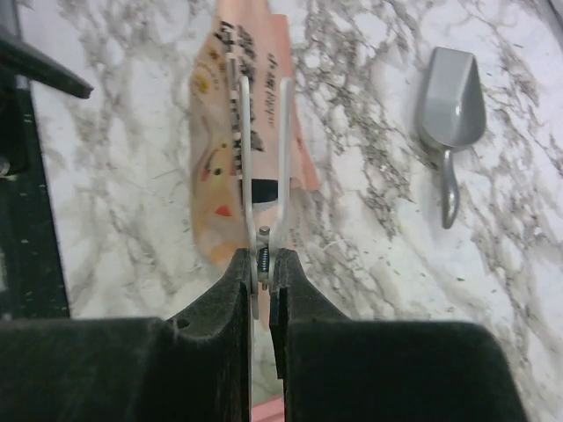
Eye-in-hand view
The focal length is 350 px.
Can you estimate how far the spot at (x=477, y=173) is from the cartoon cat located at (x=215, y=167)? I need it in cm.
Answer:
32.9 cm
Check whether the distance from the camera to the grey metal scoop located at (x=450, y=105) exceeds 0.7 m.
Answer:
no
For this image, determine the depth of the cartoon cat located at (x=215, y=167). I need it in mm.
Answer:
312 mm
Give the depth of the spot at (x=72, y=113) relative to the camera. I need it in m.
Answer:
0.431 m
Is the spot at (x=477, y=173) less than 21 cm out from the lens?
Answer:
no
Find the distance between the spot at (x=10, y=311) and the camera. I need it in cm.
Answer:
38.1 cm
